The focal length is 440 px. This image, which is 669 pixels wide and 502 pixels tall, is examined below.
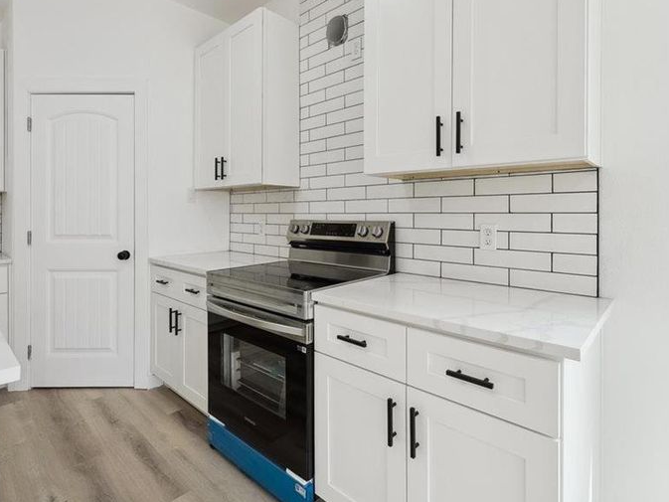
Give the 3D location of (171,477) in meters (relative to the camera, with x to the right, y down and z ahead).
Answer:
(-0.75, 1.04, 2.03)

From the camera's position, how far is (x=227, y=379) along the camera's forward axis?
6.99 ft

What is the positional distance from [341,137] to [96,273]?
6.26ft

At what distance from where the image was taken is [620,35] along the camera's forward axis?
1478 mm

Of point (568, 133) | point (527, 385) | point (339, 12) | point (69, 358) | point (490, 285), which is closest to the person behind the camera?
point (527, 385)

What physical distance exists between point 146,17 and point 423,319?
2874 millimetres

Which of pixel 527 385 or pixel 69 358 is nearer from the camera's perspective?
pixel 527 385

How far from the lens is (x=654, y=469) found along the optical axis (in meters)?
1.49

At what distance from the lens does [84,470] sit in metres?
2.07

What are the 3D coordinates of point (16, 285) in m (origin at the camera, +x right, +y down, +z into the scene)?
(-2.13, 0.23, 2.88)

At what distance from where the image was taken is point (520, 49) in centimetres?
140

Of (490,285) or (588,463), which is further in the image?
(490,285)

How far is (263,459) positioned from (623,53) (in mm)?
2078

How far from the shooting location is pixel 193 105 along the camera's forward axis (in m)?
3.14

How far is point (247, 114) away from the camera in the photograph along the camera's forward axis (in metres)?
2.60

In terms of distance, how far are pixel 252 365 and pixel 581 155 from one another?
1.54 metres

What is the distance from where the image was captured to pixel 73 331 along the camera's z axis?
9.64 feet

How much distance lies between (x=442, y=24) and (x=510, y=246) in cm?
89

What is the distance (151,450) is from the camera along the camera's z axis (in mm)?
2241

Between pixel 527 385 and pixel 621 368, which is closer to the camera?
pixel 527 385

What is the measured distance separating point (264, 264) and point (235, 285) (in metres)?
0.44

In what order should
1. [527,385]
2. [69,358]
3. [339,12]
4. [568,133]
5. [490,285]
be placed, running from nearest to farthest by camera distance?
[527,385] → [568,133] → [490,285] → [339,12] → [69,358]

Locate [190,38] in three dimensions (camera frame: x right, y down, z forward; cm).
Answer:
(-106, -156, 313)
